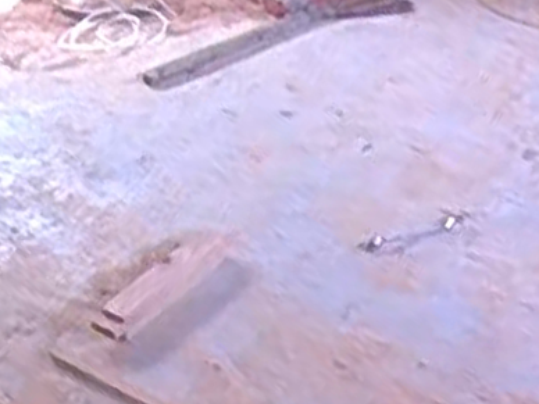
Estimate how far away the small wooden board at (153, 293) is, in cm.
182.5
